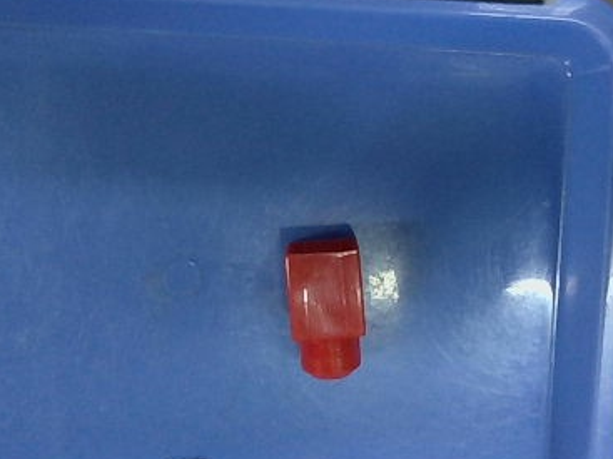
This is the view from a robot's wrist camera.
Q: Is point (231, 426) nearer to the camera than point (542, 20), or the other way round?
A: point (542, 20)
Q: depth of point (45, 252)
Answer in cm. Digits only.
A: 35.1
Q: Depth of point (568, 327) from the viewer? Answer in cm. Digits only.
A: 34.6
